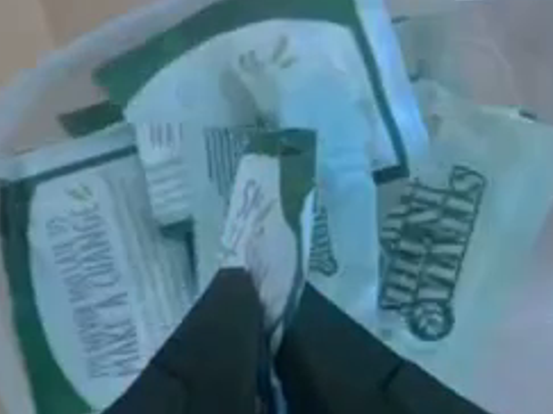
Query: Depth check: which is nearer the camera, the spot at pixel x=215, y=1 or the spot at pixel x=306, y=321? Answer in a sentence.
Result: Looking at the spot at pixel x=215, y=1 and the spot at pixel x=306, y=321, what sits nearer the lens is the spot at pixel x=306, y=321.
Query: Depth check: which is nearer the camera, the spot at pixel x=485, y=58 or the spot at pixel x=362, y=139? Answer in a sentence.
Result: Looking at the spot at pixel x=485, y=58 and the spot at pixel x=362, y=139, what sits nearer the lens is the spot at pixel x=362, y=139.
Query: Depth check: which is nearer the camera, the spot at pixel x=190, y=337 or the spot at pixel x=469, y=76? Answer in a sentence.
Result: Looking at the spot at pixel x=190, y=337 and the spot at pixel x=469, y=76, what sits nearer the lens is the spot at pixel x=190, y=337.
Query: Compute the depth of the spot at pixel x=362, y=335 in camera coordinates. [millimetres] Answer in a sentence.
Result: From the viewpoint of this photo, the spot at pixel x=362, y=335 is 81 mm away.
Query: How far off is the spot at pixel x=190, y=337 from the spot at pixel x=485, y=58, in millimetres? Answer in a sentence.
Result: The spot at pixel x=190, y=337 lies at a distance from the spot at pixel x=485, y=58 of about 115 mm.
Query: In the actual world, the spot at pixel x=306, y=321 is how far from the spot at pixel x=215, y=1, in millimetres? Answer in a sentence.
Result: The 3D distance between the spot at pixel x=306, y=321 and the spot at pixel x=215, y=1 comes to 68 mm.
